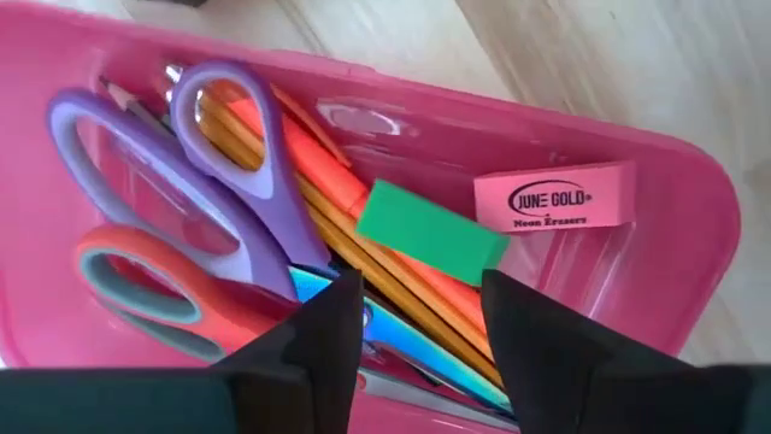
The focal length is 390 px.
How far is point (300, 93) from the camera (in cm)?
12.7
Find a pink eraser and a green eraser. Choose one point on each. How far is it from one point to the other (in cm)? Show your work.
Pink eraser: pixel (576, 197), depth: about 12.3 cm
Green eraser: pixel (405, 222), depth: about 12.6 cm
Gap in the image plane: about 5.5 cm
Depth gap = 12.6 - 12.3 = 0.3 cm
Total distance = sqrt(gap in the image plane^2 + depth gap^2) = sqrt(5.5^2 + 0.3^2) = 5.5 cm
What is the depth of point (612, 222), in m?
0.123
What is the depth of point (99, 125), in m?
0.130
